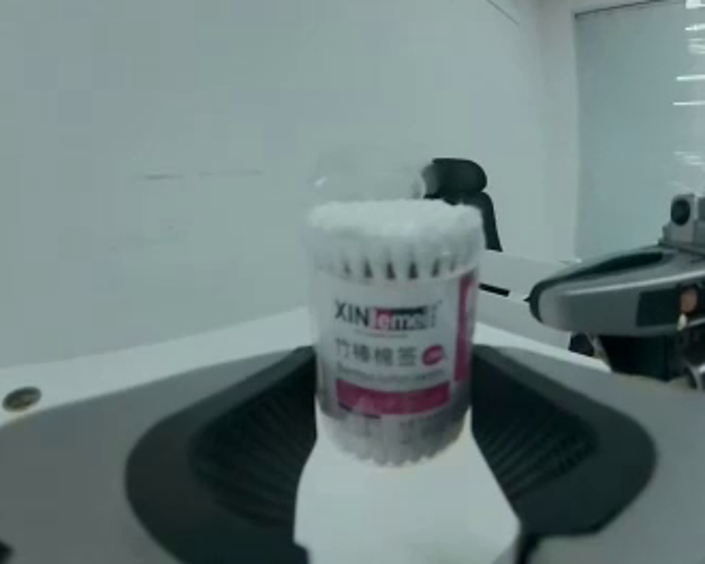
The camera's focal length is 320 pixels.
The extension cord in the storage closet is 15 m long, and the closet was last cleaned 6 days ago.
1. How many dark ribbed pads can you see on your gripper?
I can see two dark ribbed pads.
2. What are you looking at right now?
I see a clear container of cotton swabs with a white and pink label between my gripper fingers, with a pale wall and a black chair behind it.
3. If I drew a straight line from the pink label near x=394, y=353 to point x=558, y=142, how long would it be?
Approx. 8.9ft.
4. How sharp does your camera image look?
Somewhat blurry and soft.
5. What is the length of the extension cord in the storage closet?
The extension cord is 15 m long.
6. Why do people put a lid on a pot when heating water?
A lid keeps the heat in, so the water boils faster.
